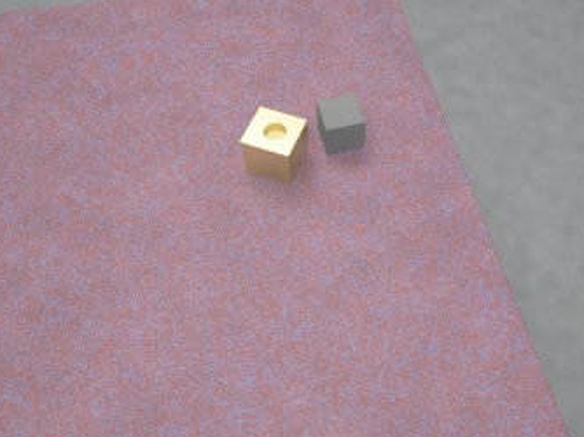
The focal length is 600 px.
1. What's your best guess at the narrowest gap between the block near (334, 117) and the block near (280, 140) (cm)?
2.0
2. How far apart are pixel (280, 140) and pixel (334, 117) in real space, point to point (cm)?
7.7
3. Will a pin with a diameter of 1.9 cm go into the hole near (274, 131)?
yes
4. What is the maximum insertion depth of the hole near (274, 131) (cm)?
1.4
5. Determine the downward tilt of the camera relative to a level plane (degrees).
57
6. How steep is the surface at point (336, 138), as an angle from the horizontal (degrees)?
90
